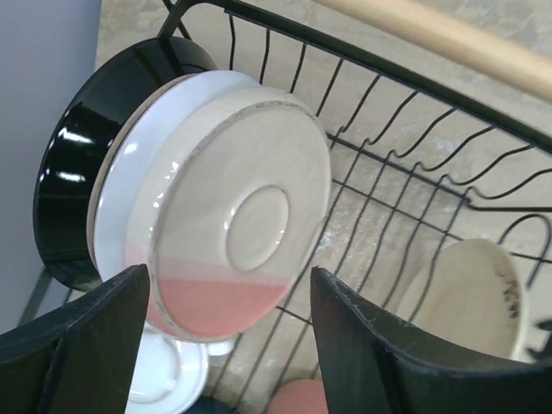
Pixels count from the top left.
**Question:** Distance of the spot at (x=481, y=96) relative to the spot at (x=56, y=342)?
A. 229.8 cm
B. 75.3 cm
C. 131.6 cm
D. 43.1 cm
**Answer:** D.

**Question:** camera-to-spot at (x=320, y=194) minus camera-to-spot at (x=192, y=69)?
A. 15.7 cm
B. 6.6 cm
C. 10.2 cm
D. 24.3 cm
**Answer:** C.

**Question:** Say the depth of the spot at (x=481, y=96).
A. 40.0 cm
B. 65.4 cm
**Answer:** A.

**Question:** Guess how far the spot at (x=99, y=130) is from the lens.
A. 21.1 cm
B. 34.3 cm
**Answer:** A.

**Question:** Could you figure out which of the spot at (x=56, y=342) and the spot at (x=129, y=161) is farther away?
A. the spot at (x=56, y=342)
B. the spot at (x=129, y=161)
**Answer:** B.

**Question:** How far does the spot at (x=354, y=168) lie from the point of view of this shot?
A. 39.5 cm
B. 76.5 cm
**Answer:** A.

**Question:** Judging from the image, how far is the spot at (x=320, y=194) from the spot at (x=99, y=130)?
A. 29.7 cm
B. 20.5 cm
**Answer:** B.

